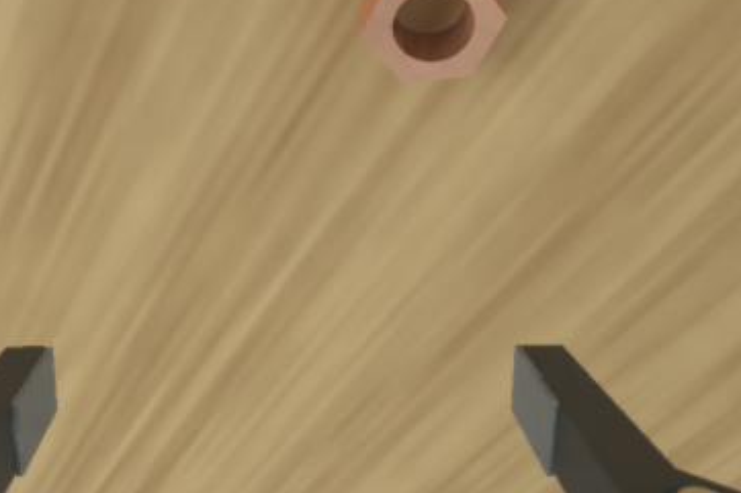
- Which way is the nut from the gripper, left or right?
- right
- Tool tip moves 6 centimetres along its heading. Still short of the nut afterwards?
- no
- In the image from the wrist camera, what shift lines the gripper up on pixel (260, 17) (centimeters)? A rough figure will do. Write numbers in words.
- left by zero centimetres, then up by five centimetres
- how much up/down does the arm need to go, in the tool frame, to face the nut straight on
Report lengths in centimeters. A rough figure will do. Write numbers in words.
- up by five centimetres
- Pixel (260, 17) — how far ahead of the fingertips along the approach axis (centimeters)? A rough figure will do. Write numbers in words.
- three centimetres
